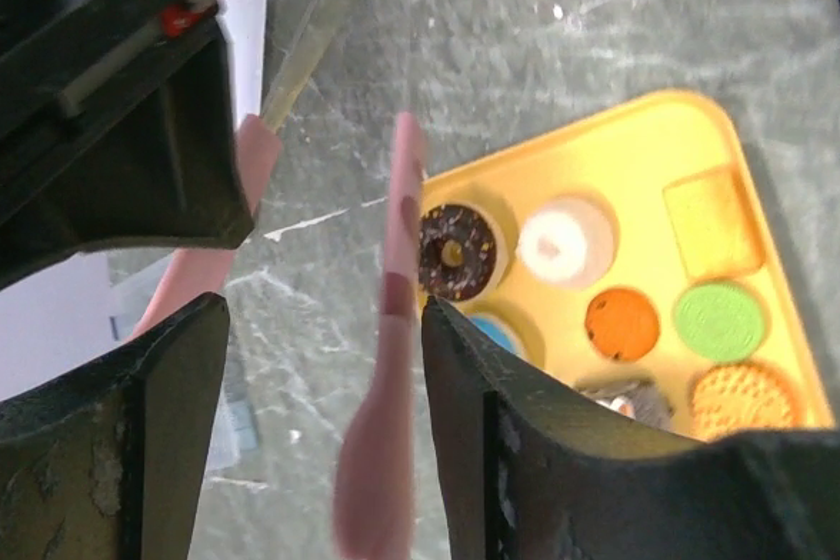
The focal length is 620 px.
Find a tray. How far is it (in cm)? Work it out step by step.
Location: (646, 160)
Edges: (510, 339), (775, 248)
Size in pixels = sqrt((775 - 510)^2 + (339 - 248)^2) = 280 px
Actual size: about 15.5 cm
Distance from the camera = focal length * actual size / size in pixels = 620 * 15.5 / 280 = 34.3 cm
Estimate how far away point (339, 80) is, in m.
0.510
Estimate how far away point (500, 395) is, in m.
0.083
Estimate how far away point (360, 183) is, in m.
0.496
